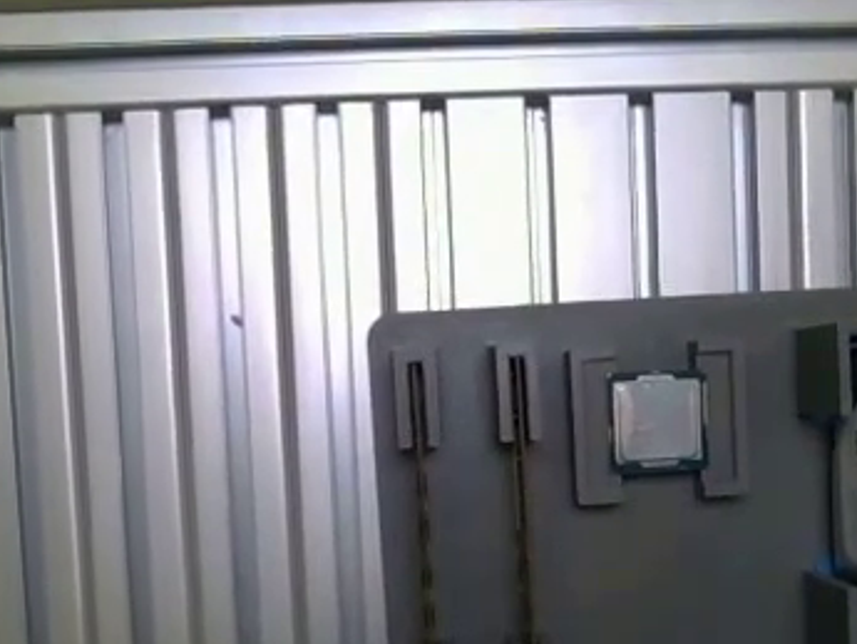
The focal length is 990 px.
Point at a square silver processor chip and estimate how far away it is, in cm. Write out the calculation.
Pixel: (657, 406)
Edges: (658, 374), (658, 471)
Span in pixels = 471 - 374 = 97 px
Physical span ~ 3.5 cm
Depth = focal length * physical span / span in pixels = 990 * 3.5 / 97 = 35.7 cm
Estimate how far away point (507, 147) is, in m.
0.37
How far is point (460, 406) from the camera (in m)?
0.37
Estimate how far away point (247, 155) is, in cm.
36.7
